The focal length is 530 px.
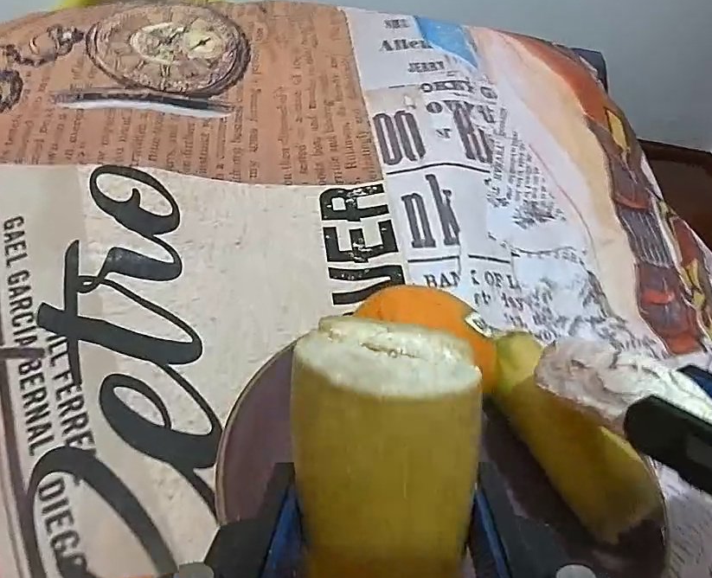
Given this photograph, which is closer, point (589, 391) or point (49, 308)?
point (589, 391)

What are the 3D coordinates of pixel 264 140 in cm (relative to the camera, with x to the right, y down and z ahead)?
(-6.3, -10.2, 35.3)

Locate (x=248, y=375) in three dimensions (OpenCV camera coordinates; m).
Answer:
(-0.051, 0.040, 0.247)

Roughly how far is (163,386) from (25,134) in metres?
0.199

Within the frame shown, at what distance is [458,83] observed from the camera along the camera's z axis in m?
0.404

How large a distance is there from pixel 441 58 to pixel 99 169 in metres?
0.291

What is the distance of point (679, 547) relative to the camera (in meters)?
0.202

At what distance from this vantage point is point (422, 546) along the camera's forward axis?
0.314 ft

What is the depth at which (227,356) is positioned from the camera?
0.251m

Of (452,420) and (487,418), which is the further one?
(487,418)

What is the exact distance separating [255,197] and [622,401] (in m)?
0.246

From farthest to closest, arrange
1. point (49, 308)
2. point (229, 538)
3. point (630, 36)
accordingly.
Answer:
point (630, 36), point (49, 308), point (229, 538)

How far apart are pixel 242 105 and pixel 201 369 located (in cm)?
21.0

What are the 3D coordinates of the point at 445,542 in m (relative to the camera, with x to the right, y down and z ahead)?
(0.018, 0.051, 0.097)

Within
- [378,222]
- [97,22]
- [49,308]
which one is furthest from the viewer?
[97,22]

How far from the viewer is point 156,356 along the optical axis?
239 mm

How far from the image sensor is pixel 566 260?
31.8 centimetres

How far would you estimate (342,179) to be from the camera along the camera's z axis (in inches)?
13.57

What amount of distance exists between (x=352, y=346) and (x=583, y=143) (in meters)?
0.350

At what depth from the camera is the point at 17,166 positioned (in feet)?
0.898

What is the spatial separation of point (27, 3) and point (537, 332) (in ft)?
3.883

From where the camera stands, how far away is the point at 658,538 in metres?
0.187

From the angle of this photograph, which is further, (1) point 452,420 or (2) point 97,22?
(2) point 97,22
